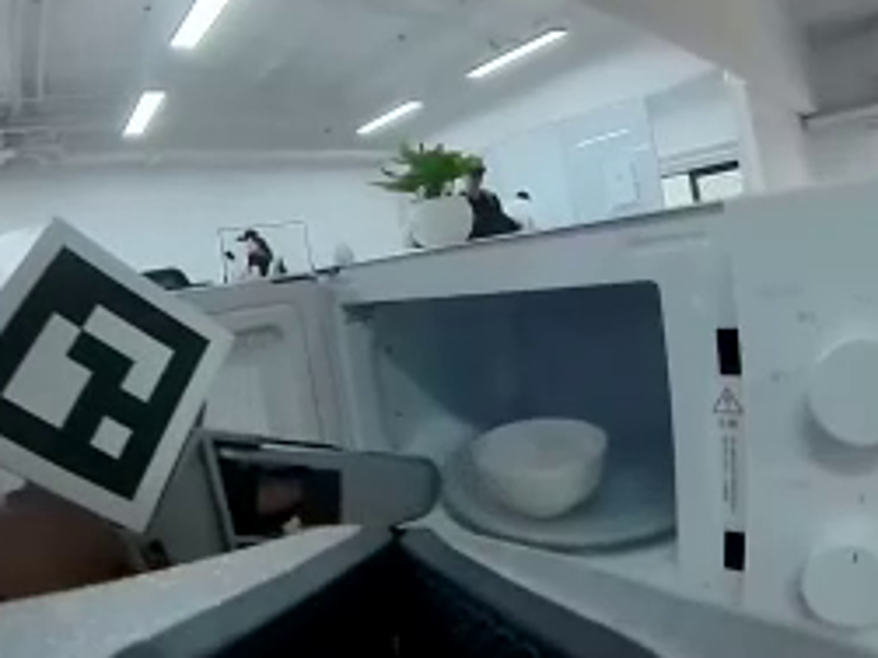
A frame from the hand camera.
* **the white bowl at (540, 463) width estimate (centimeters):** 9.3
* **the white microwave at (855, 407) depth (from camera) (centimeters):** 14.6
